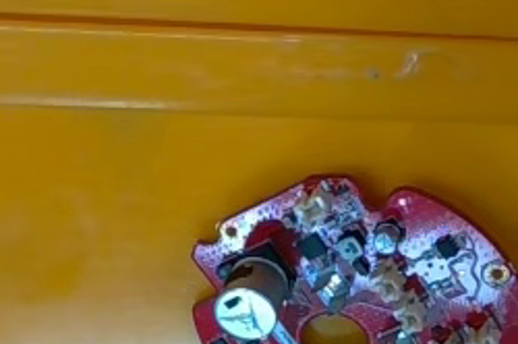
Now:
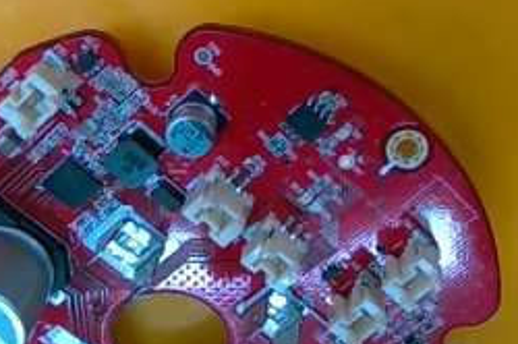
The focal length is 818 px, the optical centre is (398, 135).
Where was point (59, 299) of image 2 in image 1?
[284, 304]
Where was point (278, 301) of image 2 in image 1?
[402, 337]
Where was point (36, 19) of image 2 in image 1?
[315, 155]
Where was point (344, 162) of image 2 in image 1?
[462, 273]
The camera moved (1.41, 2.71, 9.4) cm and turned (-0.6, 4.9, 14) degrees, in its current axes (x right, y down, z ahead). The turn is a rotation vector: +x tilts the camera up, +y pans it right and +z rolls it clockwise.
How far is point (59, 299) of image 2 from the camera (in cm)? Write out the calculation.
Match in image 1: (284, 304)
Lens distortion: small
With the camera's turn undone = (284, 304) rotated by (0.6, -4.9, -14) degrees = (257, 329)
Parallax in x = 257 - 59 = 198 px
Pixels from centre = 257 - 398 = -141 px
Depth = (focal length * move right - pixels from centre * move ahead) / parallax = (818 * 1.41 - (-141) * 9.4) / 198 = (1153.38 - (-1325.4)) / 198 = 2478.78 / 198 = 12.5 cm
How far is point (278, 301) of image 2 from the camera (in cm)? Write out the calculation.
Match in image 1: (402, 337)
Lens distortion: small
With the camera's turn undone = (402, 337) rotated by (0.6, -4.9, -14) degrees = (380, 330)
Parallax in x = 380 - 278 = 102 px
Pixels from centre = 380 - 398 = -18 px
Depth = (focal length * move right - pixels from centre * move ahead) / parallax = (818 * 1.41 - (-18) * 9.4) / 102 = (1153.38 - (-169.2)) / 102 = 1322.58 / 102 = 13.0 cm
